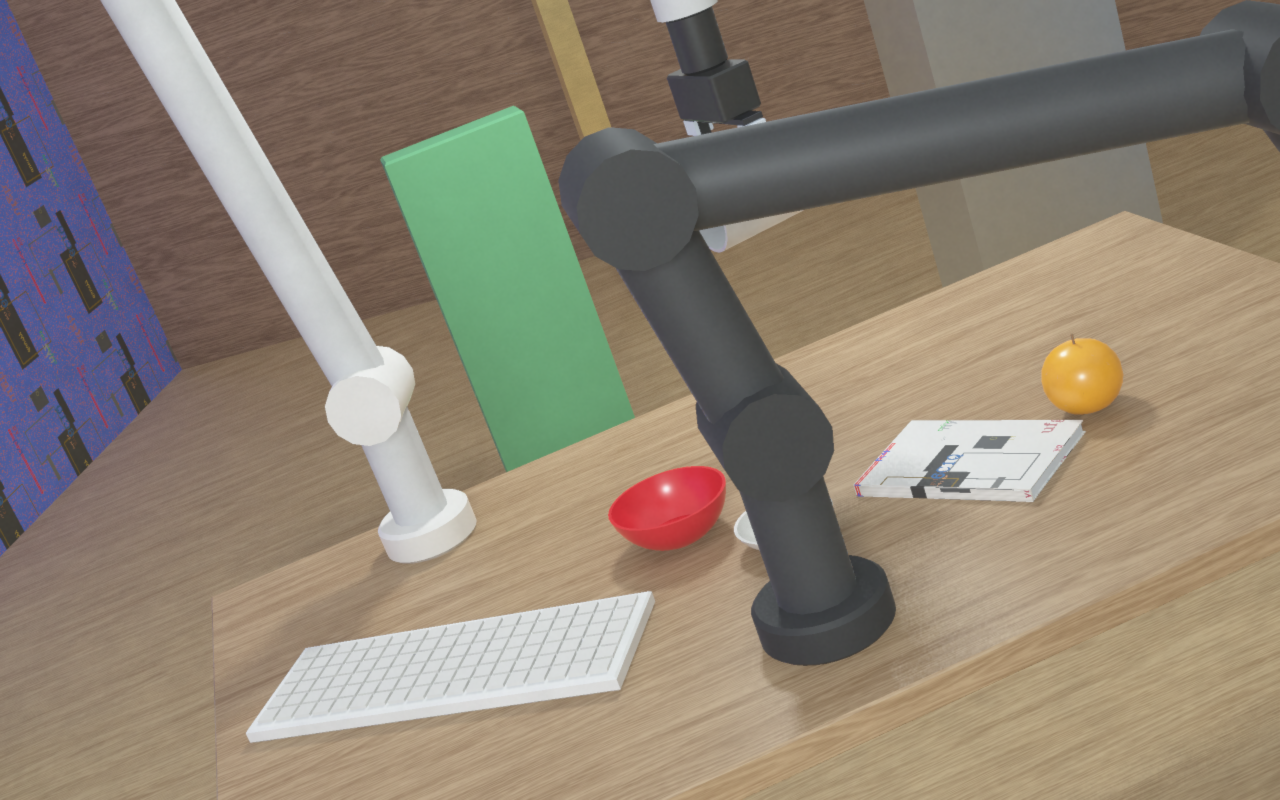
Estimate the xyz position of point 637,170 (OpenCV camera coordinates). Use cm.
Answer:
(-0.2, -15.6, 109.5)

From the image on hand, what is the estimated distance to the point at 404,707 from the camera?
136.9 cm

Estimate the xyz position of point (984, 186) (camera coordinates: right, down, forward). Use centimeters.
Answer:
(61.9, -38.3, 288.7)

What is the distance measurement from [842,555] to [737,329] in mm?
209

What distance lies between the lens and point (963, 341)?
1.714 meters

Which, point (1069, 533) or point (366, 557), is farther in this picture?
point (366, 557)

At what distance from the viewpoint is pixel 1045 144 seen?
1111 millimetres

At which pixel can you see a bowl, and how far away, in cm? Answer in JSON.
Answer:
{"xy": [670, 506], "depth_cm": 155.4}

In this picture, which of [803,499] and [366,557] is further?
[366,557]

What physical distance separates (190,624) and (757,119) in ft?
7.045

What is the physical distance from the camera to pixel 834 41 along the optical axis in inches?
168.45

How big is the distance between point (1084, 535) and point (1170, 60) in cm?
39.0

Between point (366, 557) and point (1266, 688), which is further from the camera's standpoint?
point (1266, 688)

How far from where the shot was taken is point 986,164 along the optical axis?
3.676ft

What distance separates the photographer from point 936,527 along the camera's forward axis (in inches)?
54.26

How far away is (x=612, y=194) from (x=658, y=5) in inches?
16.29

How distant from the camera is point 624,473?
1691 millimetres

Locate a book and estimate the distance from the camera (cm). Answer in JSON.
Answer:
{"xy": [971, 459], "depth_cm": 144.2}

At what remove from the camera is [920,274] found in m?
3.653
